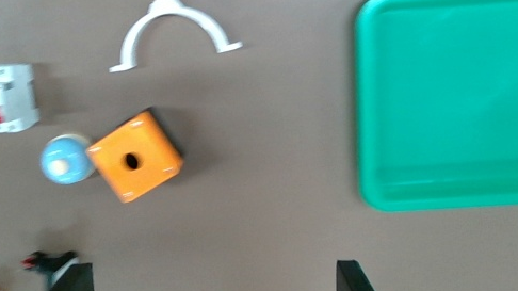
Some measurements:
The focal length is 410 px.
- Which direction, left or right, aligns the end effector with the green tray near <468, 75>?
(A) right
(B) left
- A
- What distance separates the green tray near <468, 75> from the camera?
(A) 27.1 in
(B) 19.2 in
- B
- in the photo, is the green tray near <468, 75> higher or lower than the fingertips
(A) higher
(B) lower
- A
